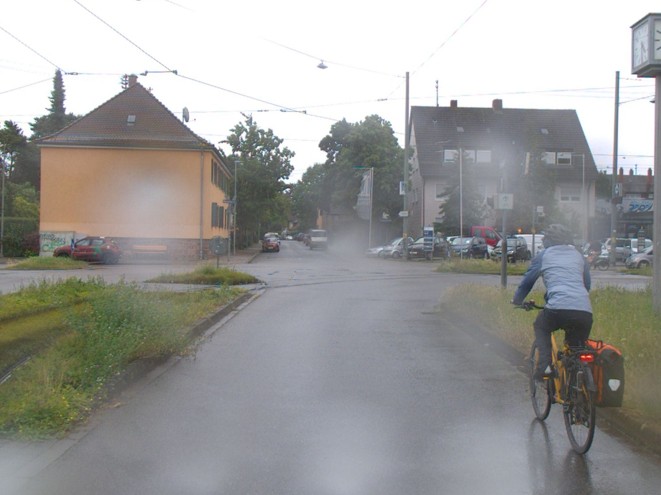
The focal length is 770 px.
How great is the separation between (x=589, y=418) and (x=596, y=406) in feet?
0.63

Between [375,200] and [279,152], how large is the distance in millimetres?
12455

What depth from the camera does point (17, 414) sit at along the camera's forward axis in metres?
5.94

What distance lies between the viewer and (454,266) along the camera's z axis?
35470mm

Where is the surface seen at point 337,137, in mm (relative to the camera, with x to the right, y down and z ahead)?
(666, -9795, 71790)

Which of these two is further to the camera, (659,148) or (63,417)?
(659,148)

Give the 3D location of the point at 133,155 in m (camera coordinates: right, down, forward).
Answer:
(-12.22, -5.46, 47.73)

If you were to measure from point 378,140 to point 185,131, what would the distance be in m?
21.9

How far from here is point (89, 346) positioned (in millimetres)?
8569

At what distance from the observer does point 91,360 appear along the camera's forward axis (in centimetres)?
819

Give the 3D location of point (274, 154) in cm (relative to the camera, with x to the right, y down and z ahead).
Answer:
(-549, -880, 7579)

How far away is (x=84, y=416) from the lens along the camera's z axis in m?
6.29

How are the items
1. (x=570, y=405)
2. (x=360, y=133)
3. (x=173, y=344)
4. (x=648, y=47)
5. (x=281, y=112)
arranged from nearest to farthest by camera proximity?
(x=570, y=405) < (x=173, y=344) < (x=648, y=47) < (x=281, y=112) < (x=360, y=133)

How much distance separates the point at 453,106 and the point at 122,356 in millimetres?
71264

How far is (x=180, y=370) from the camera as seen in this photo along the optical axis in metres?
8.89

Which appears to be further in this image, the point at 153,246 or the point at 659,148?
the point at 153,246

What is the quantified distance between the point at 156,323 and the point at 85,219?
41.5m

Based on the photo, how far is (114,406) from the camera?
6.83 metres

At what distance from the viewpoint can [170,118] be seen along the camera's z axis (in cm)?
4939

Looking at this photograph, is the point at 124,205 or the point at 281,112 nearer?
the point at 281,112

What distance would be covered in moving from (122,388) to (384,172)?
57.7 m

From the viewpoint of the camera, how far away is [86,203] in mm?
47595

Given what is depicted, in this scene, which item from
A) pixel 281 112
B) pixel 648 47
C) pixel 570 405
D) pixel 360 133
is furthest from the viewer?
pixel 360 133
